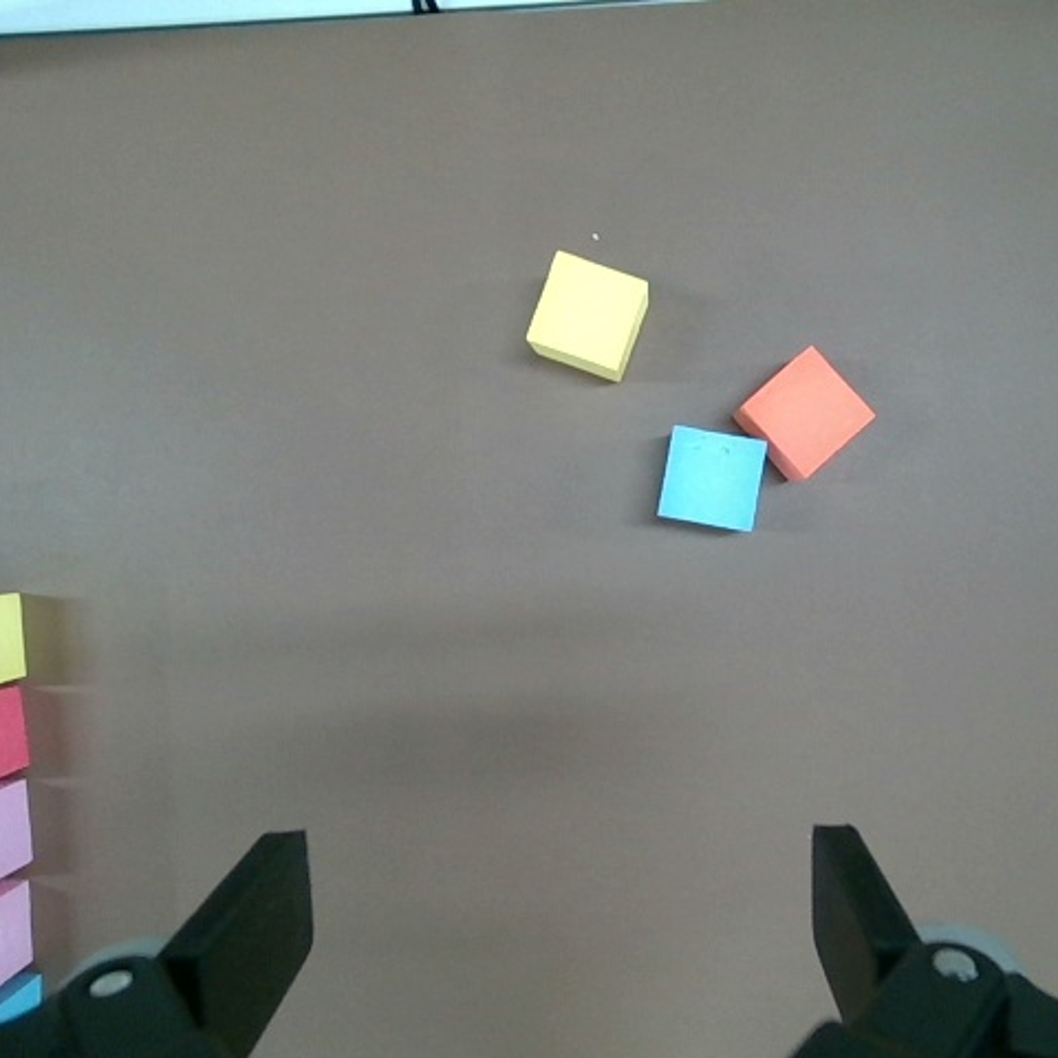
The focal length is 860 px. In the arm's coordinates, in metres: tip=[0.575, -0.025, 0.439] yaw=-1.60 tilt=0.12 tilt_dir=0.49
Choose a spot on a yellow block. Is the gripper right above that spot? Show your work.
Yellow block: at (591, 309)
Going straight down, the gripper lands at: (633, 606)
Offset right in the image ~ -0.022 m
Offset up in the image ~ 0.195 m
Image right, in the arm's axes = (cos(yaw), sin(yaw)) = (cos(-1.60), sin(-1.60)) = (-0.029, -1.000)
Image up, in the arm's axes = (-sin(yaw), cos(yaw)) = (1.000, -0.029)
Move = offset right * image right + offset up * image up = -0.022 * (-0.029, -1.000) + 0.195 * (1.000, -0.029) = (0.196, 0.016) m
Goal = tip + move = (0.575, -0.025) + (0.196, 0.016) = (0.771, -0.009) m
Length of the move = sqrt(0.196**2 + 0.016**2) = 0.197 m
Lined up (within 0.02 m)? 0.197 >= 0.02, so no
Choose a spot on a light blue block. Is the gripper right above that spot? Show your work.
Light blue block: at (713, 468)
Going straight down, the gripper lands at: (633, 606)
Offset right in the image ~ 0.053 m
Offset up in the image ~ 0.094 m
Image right, in the arm's axes = (cos(yaw), sin(yaw)) = (cos(-1.60), sin(-1.60)) = (-0.029, -1.000)
Image up, in the arm's axes = (-sin(yaw), cos(yaw)) = (1.000, -0.029)
Move = offset right * image right + offset up * image up = 0.053 * (-0.029, -1.000) + 0.094 * (1.000, -0.029) = (0.092, -0.056) m
Goal = tip + move = (0.575, -0.025) + (0.092, -0.056) = (0.667, -0.081) m
Length of the move = sqrt(0.092**2 + (-0.056)**2) = 0.108 m
Lined up (within 0.02 m)? 0.108 >= 0.02, so no
